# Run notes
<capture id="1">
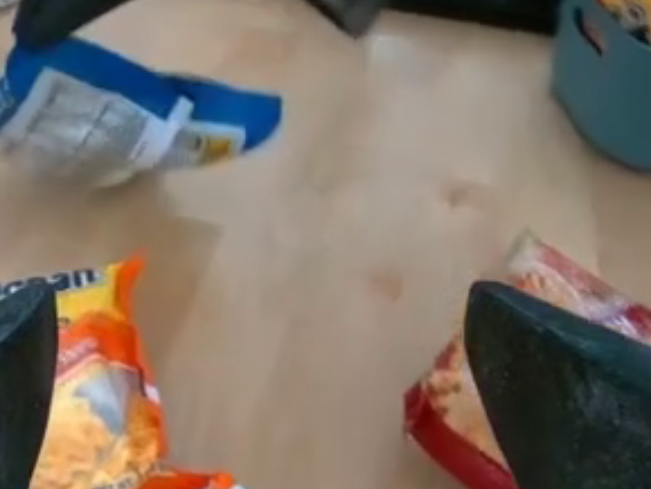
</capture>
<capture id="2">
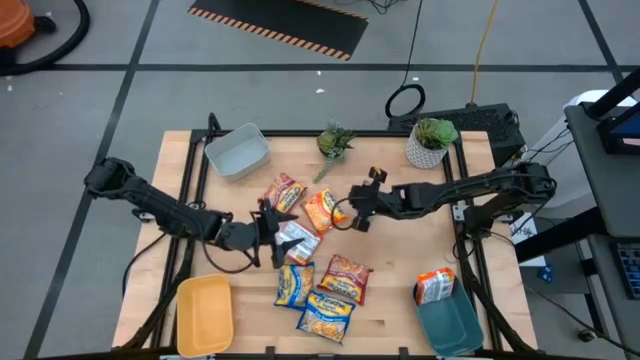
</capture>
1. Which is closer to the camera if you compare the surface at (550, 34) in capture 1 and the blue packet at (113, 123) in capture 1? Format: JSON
{"value": "blue packet at (113, 123) in capture 1"}
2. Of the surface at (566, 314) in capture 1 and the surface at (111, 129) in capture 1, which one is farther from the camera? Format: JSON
{"value": "surface at (111, 129) in capture 1"}
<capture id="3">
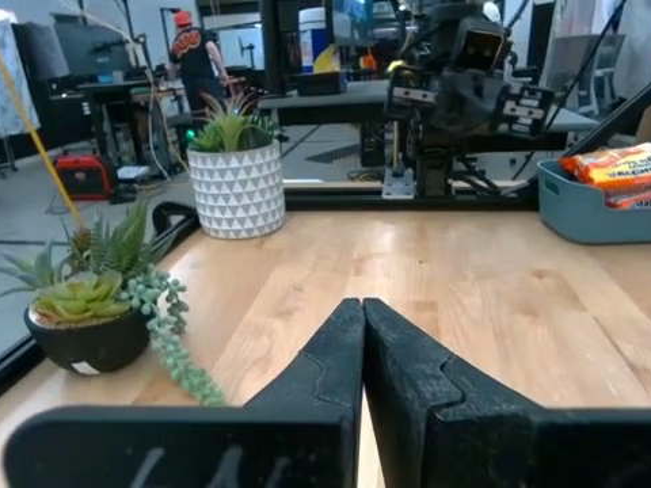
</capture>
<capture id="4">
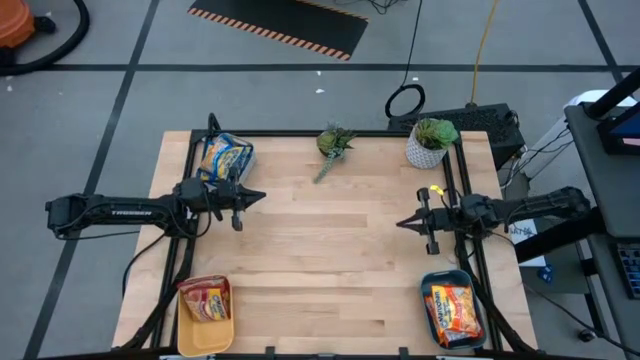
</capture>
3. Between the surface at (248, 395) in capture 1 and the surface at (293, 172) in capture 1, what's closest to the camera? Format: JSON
{"value": "surface at (248, 395) in capture 1"}
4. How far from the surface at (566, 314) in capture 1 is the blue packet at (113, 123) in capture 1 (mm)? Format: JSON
{"value_mm": 236}
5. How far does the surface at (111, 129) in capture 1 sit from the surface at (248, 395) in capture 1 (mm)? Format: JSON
{"value_mm": 125}
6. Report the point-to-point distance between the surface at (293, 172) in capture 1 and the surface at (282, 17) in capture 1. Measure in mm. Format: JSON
{"value_mm": 191}
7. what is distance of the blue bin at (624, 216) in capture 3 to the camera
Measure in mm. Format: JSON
{"value_mm": 520}
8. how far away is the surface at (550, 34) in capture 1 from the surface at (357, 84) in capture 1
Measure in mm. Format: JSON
{"value_mm": 177}
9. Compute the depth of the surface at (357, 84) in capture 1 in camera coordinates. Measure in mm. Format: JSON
{"value_mm": 493}
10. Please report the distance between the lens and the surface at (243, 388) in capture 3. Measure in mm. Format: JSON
{"value_mm": 340}
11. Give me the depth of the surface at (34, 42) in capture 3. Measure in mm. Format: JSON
{"value_mm": 5003}
